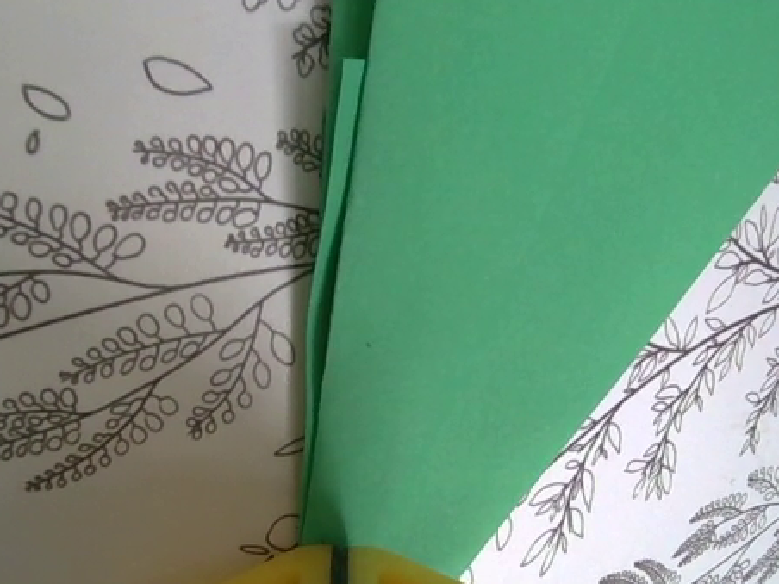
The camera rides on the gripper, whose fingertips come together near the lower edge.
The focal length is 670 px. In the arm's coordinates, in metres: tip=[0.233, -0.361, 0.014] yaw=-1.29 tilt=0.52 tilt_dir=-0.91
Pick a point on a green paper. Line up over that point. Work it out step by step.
Green paper: pixel (588, 92)
Where the gripper would land: (331, 573)
Offset right in the picture ≈ 0.038 m
Offset up in the picture ≈ 0.065 m
Picture right, in the arm's axes = (cos(yaw), sin(yaw)) = (cos(-1.29), sin(-1.29)) = (0.277, -0.961)
Picture up, in the arm's axes = (-sin(yaw), cos(yaw)) = (0.961, 0.277)
Move = offset right × picture right + offset up × picture up = 0.038 × (0.277, -0.961) + 0.065 × (0.961, 0.277) = (0.073, -0.019) m
Target = tip + move = (0.233, -0.361) + (0.073, -0.019) = (0.306, -0.380) m
Distance to move = √(0.073² + (-0.019)²) = 0.075 m
Lined up to begin with (within 0.02 m)? 0.075 ≥ 0.02, so no
